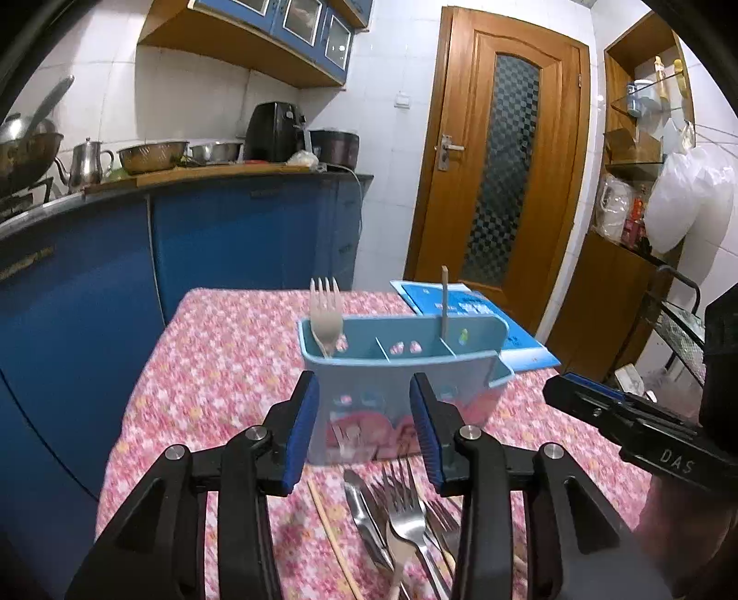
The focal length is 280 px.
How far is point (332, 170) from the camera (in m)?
1.172
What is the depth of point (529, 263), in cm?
131.9
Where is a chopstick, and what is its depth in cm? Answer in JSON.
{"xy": [311, 486], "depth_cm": 18.7}
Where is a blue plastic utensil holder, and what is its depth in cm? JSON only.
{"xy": [365, 419], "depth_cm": 19.4}
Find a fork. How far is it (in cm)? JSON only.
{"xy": [326, 305], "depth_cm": 21.6}
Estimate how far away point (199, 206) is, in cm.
49.0
